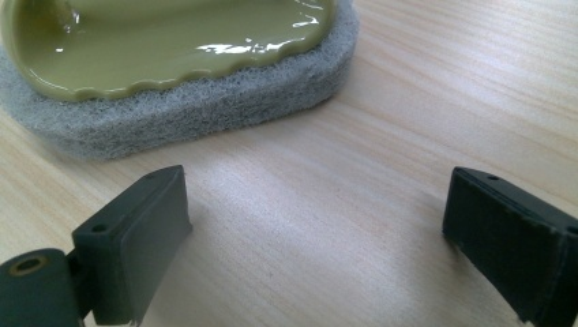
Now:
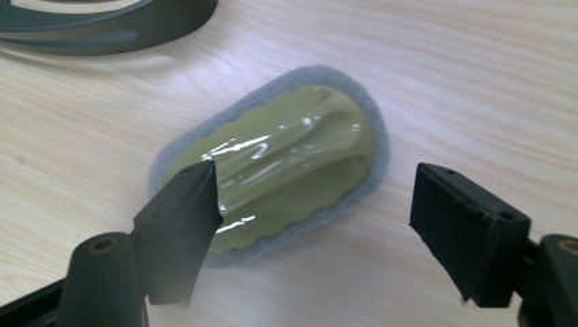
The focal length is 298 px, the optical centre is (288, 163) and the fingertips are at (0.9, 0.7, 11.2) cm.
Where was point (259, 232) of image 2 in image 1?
[140, 75]
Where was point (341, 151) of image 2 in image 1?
out of view
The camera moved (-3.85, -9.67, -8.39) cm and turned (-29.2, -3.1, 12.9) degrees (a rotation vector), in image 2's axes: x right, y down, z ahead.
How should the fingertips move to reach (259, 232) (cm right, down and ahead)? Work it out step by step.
Match in image 1: (140, 75)
Lens distortion: small
With the camera's turn undone = (140, 75) rotated by (29.2, 3.1, -12.9) degrees = (77, -80)
Parallax in y = -80 - 232 = -312 px
Pixels from centre = -80 - 163 = -243 px
Depth = (focal length * move down - pixels from centre * move ahead) / parallax = (298 * (-9.67) - (-243) * (-8.39)) / (-312) = (-2881.66 - 2038.77) / (-312) = -4920.43 / (-312) = 15.8 cm
Right of the camera = (x - centre x) * depth / focal length = (259 - 288) * 15.8 / 298 = -1.5 cm
Down from the camera = (y - centre y) * depth / focal length = (232 - 163) * 15.8 / 298 = 3.7 cm
Offset = (right, down, depth) - fingertips = (-1.5, 3.7, 15.8) - (0.9, 0.7, 11.2) = (-2.4, 3.0, 4.6) cm
Between the fingers? no
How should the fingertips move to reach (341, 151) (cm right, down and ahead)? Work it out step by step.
Match in image 1: out of view, so can't triangulate
Depth ~ 14.5 cm
Right of the camera = (x - centre x) * depth / focal length = (341 - 288) * 14.5 / 298 = 2.6 cm
Down from the camera = (y - centre y) * depth / focal length = (151 - 163) * 14.5 / 298 = -0.6 cm
Offset = (right, down, depth) - fingertips = (2.6, -0.6, 14.5) - (0.9, 0.7, 11.2) = (1.7, -1.3, 3.3) cm
Between the fingers? no
